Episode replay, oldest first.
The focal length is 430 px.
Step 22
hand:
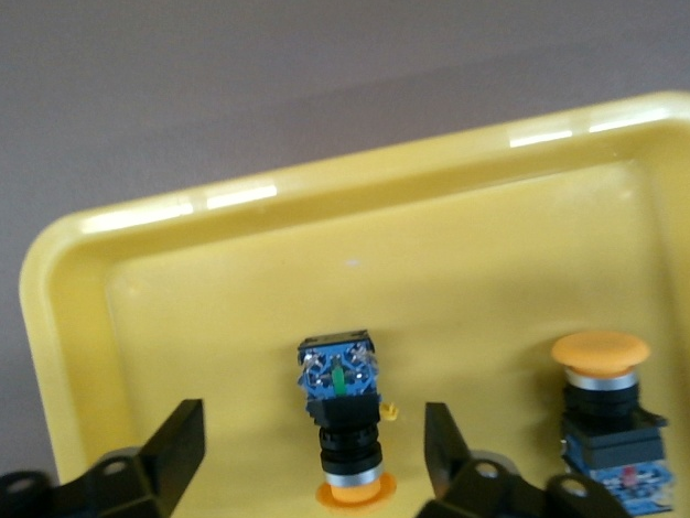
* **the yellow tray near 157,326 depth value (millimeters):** 225
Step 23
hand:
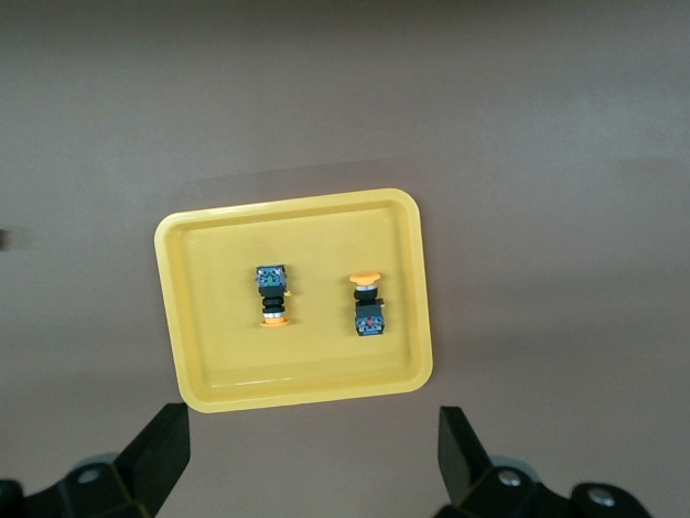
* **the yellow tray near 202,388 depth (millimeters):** 576
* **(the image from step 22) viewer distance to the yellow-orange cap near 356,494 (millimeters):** 191
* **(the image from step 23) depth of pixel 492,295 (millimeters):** 569
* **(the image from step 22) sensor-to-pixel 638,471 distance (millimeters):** 188
